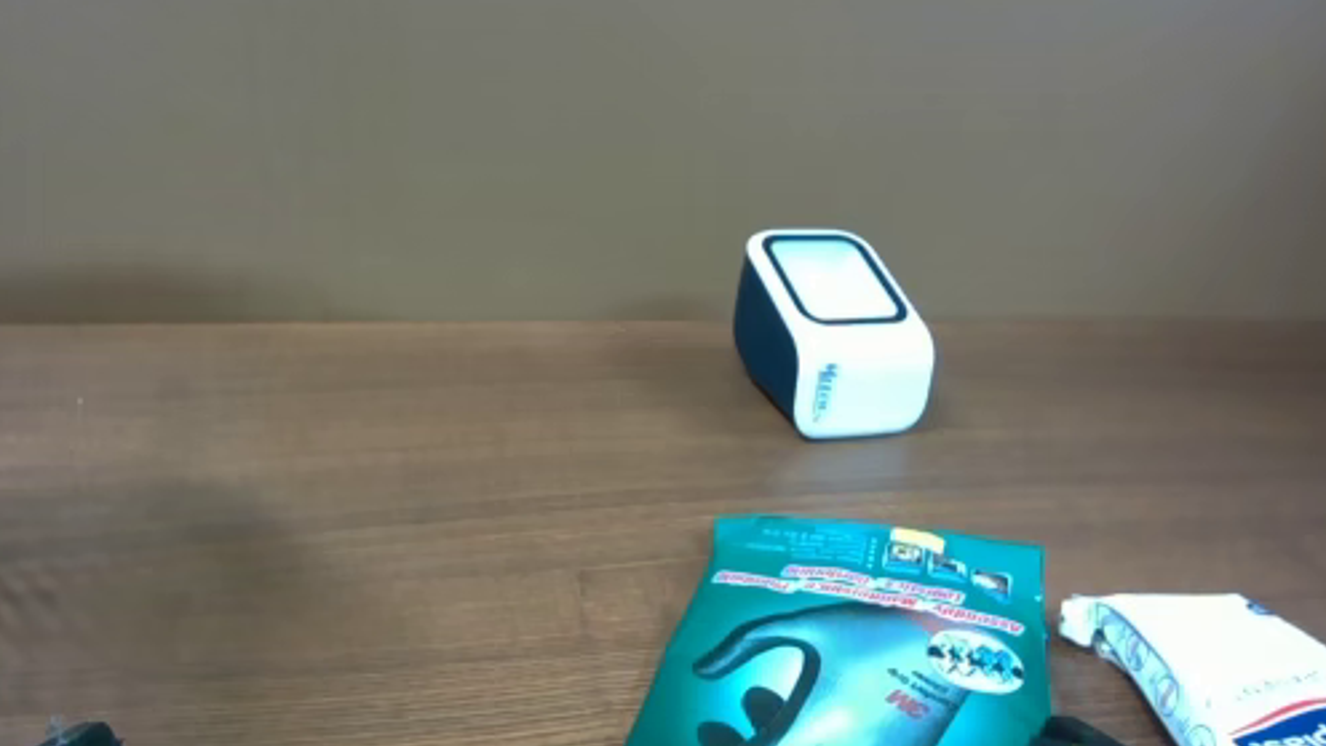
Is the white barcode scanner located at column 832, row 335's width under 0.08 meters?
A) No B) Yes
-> A
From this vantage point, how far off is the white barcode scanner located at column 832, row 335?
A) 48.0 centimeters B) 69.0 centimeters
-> A
